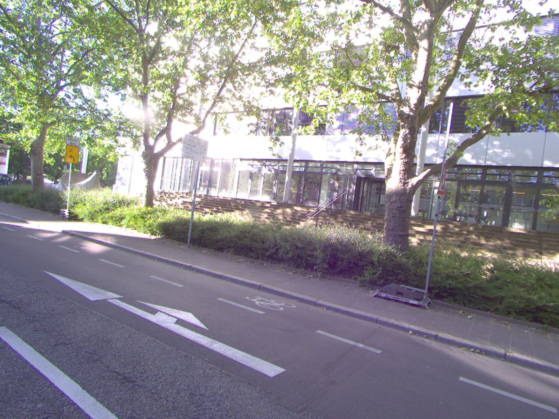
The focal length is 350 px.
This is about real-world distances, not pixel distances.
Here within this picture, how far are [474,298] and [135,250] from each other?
895cm

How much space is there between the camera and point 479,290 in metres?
7.13

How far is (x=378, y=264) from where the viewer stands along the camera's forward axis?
808cm

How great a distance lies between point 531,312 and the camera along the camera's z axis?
6516mm

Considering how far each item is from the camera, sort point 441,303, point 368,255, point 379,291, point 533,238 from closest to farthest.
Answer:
1. point 441,303
2. point 379,291
3. point 368,255
4. point 533,238

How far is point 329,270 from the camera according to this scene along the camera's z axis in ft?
29.5

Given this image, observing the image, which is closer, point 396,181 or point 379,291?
point 379,291

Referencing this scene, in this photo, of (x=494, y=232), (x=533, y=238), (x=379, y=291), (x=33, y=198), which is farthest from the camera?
(x=33, y=198)

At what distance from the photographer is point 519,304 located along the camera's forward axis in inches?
261

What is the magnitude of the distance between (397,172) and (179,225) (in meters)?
7.76

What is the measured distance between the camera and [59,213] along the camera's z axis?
17182 mm

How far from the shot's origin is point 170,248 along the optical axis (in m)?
11.1

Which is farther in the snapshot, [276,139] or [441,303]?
[276,139]

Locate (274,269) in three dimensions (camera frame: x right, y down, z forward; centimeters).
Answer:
(-13, 158, 953)

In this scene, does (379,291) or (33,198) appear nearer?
(379,291)

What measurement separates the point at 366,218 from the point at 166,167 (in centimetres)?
2323

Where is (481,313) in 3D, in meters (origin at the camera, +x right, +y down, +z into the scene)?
(4.09, 2.03, 6.78)

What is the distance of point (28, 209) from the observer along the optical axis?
18750 mm

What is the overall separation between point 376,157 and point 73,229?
54.3ft

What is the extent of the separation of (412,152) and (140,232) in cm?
1006

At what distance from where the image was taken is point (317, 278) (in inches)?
346

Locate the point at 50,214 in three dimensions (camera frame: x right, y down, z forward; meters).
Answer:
(-11.14, 0.26, 17.36)

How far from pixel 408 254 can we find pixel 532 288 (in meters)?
2.57
